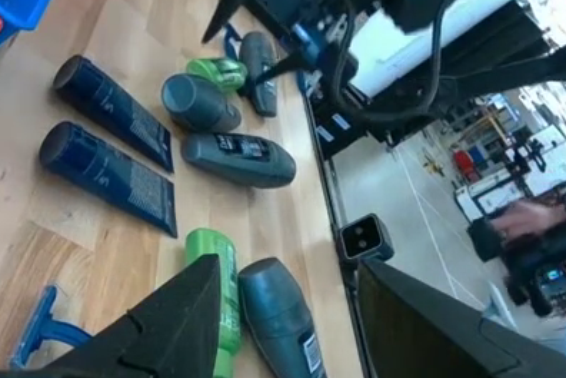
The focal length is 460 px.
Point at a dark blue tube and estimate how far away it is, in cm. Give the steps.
Pixel: (77, 155)
Opposite edges: (46, 139), (173, 208)
Span in pixels = sqrt((173 - 46)**2 + (208 - 139)**2) = 145 px
True span ~ 8.2 cm
Depth = focal length * true span / span in pixels = 460 * 8.2 / 145 = 26.0 cm
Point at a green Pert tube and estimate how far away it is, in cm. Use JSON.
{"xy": [207, 241], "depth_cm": 28.7}
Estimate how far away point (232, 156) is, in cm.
35.3
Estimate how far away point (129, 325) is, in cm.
7.1
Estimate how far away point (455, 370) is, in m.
0.07
